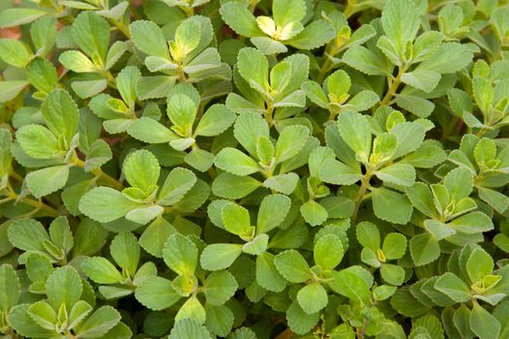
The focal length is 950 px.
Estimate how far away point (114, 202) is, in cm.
54.8
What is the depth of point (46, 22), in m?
0.661
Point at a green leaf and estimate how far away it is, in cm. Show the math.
Location: (104, 203)
Edges: (79, 203), (139, 205)
Apparent size = √((139 - 79)² + (205 - 203)²) = 60 px
Real size ≈ 3.4 cm
Distance from the camera = focal length × real size / apparent size = 950 × 3.4 / 60 = 53.8 cm
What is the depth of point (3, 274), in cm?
55.5
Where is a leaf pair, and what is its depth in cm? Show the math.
Location: (138, 192)
Edges: (81, 211), (194, 173)
Apparent size = √((194 - 81)² + (211 - 173)²) = 119 px
Real size ≈ 6.8 cm
Distance from the camera = focal length × real size / apparent size = 950 × 6.8 / 119 = 54.3 cm
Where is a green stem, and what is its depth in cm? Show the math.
Location: (34, 203)
Edges: (8, 193), (59, 214)
Apparent size = √((59 - 8)² + (214 - 193)²) = 55 px
Real size ≈ 3.6 cm
Distance from the camera = focal length × real size / apparent size = 950 × 3.6 / 55 = 62.2 cm
